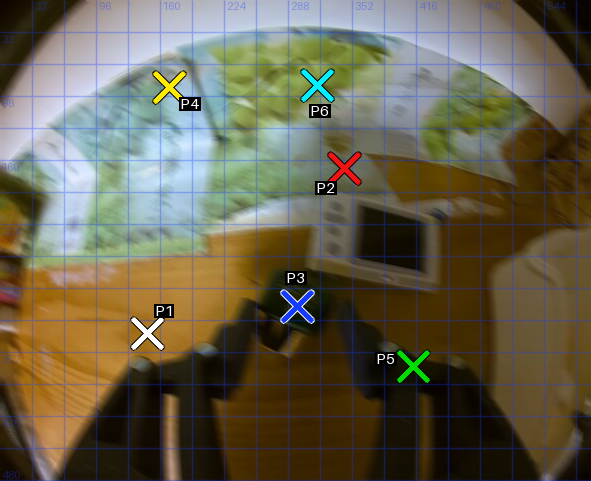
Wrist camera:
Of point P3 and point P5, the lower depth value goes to point P5.
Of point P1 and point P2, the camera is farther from point P2.
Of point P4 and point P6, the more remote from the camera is point P6.
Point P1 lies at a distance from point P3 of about 12 cm.
